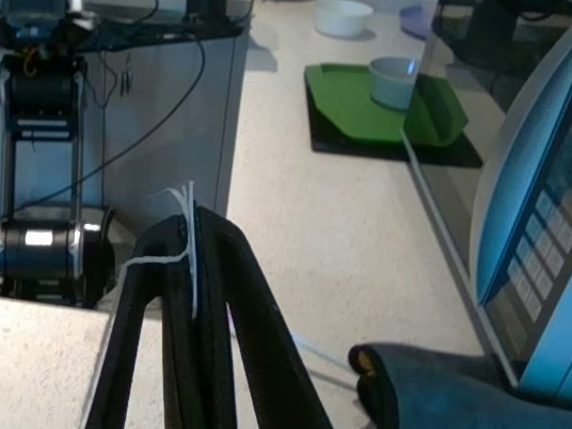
### How far away from the viewer does the surface at column 413, row 331 sit?
A. 7.9 cm
B. 63.1 cm
C. 31.6 cm
D. 15.8 cm
B

### Range to the surface at column 538, row 112?
A. 123.8 cm
B. 57.4 cm
C. 26.6 cm
B

### Which is the closer of the two, the surface at column 400, row 115 or the surface at column 456, row 180?
A. the surface at column 400, row 115
B. the surface at column 456, row 180
B

### how far the surface at column 538, row 112 from the surface at column 456, row 180
A. 28.7 cm
B. 19.1 cm
B

### Camera distance of the surface at column 517, row 3?
A. 68.2 cm
B. 39.9 cm
C. 116.7 cm
D. 23.3 cm
A

### From the camera's point of view, which is nearer: the surface at column 490, row 92 or the surface at column 217, row 56?
A. the surface at column 217, row 56
B. the surface at column 490, row 92
B

